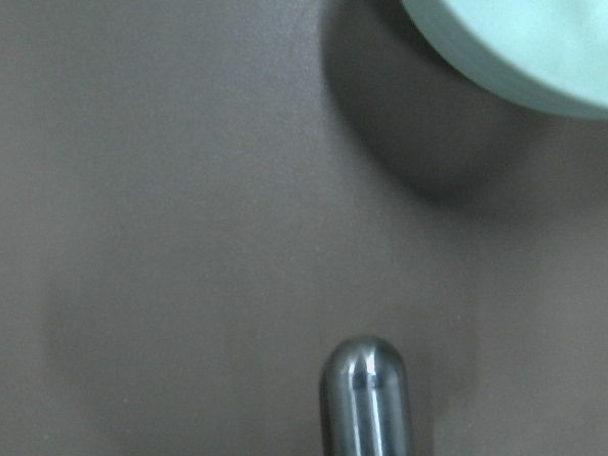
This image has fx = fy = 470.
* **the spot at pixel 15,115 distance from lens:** 15cm
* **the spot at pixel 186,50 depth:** 16cm
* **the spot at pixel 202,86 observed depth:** 16cm
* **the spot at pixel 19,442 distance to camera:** 15cm
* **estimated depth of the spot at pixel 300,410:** 16cm
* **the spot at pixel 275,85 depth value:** 16cm
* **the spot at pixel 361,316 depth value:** 16cm
